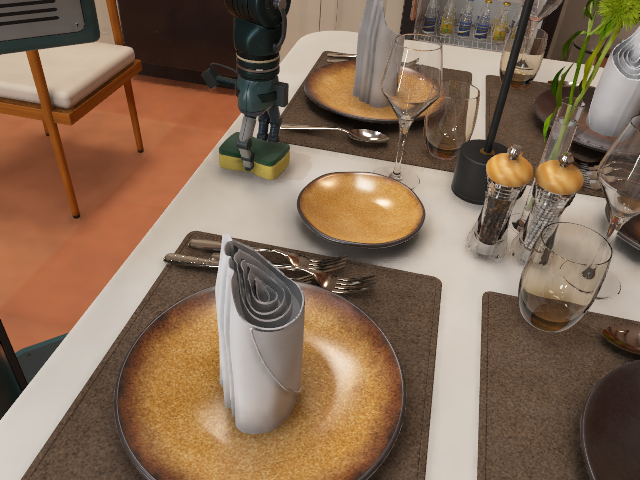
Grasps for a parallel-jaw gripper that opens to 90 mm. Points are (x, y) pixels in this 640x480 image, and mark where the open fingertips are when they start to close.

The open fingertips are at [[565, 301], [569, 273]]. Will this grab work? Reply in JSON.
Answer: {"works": true}

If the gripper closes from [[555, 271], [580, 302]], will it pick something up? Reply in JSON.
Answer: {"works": false, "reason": "slips"}

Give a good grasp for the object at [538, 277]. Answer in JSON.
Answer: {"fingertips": [[519, 259], [603, 294]]}

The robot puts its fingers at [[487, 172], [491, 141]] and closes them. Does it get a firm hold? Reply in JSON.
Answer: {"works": false, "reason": "slips"}

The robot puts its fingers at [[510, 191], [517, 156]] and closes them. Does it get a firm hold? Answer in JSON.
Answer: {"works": true}

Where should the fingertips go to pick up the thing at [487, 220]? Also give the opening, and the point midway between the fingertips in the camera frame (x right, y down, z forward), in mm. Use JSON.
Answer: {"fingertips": [[484, 160], [530, 184]], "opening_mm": 65, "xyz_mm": [218, -79, 664]}

